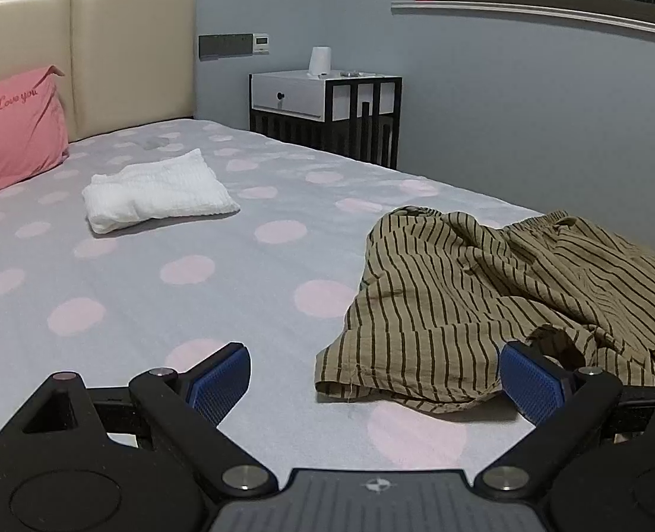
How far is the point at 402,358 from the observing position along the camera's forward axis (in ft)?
1.075

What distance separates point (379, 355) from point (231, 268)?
24.0 centimetres

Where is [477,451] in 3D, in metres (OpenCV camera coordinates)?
(0.100, 0.130, 0.273)

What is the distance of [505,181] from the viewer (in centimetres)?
139.1

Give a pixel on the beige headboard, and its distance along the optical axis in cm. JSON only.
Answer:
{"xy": [125, 47], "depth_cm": 117.6}

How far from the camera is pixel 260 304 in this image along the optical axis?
0.442 meters

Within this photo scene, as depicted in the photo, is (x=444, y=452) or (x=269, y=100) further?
(x=269, y=100)

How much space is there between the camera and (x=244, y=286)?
47.4cm

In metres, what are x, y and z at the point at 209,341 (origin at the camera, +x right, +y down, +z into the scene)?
(-0.108, 0.068, 0.389)

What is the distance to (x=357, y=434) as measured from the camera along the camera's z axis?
0.293 m

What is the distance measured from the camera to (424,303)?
39.5 cm

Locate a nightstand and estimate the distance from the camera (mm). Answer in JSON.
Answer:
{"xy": [327, 113], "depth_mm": 1414}

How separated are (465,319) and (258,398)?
0.636 ft

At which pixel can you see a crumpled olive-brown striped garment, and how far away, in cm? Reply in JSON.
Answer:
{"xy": [529, 291], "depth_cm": 40.9}

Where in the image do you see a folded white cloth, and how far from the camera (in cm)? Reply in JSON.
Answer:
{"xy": [155, 190], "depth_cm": 63.6}

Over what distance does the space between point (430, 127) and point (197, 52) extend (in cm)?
90.6

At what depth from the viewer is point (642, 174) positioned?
40.30 inches

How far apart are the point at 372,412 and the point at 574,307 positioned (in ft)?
0.696

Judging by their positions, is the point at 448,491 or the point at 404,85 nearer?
the point at 448,491

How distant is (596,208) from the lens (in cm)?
117.4

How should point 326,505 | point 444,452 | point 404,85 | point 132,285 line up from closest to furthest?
point 326,505 < point 444,452 < point 132,285 < point 404,85
